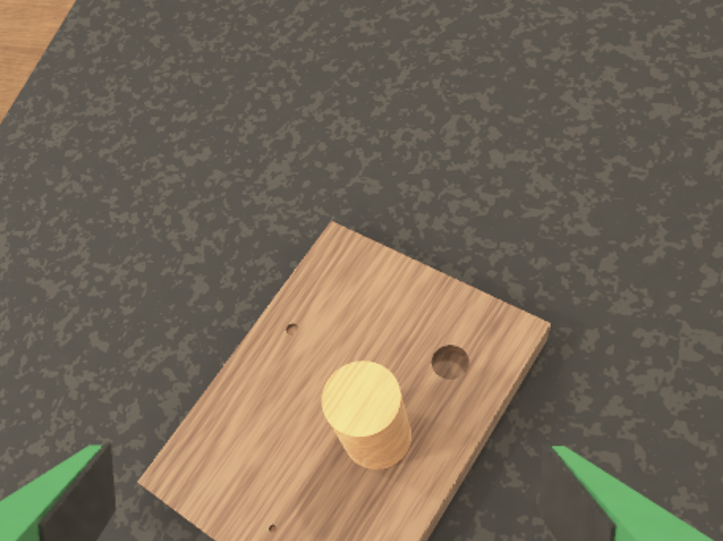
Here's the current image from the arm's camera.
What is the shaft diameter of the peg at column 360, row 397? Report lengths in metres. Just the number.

0.039

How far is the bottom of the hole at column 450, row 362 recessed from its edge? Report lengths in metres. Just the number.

0.011

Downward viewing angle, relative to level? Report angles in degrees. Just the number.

58

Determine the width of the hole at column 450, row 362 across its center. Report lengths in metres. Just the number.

0.022

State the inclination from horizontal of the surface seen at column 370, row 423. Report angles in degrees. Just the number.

1

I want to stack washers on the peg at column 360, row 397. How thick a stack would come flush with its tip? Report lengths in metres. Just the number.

0.063

